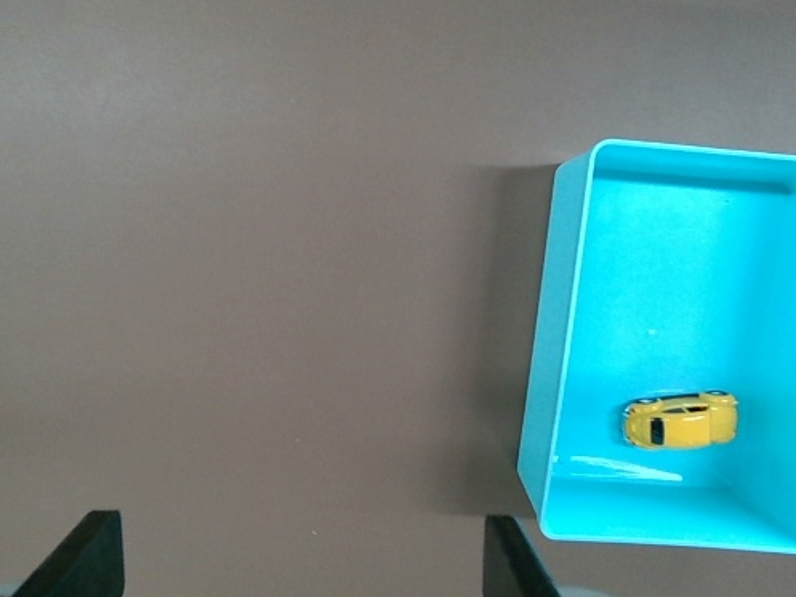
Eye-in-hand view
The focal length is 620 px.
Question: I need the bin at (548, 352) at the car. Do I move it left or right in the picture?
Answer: right

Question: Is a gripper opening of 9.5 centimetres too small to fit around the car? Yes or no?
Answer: no

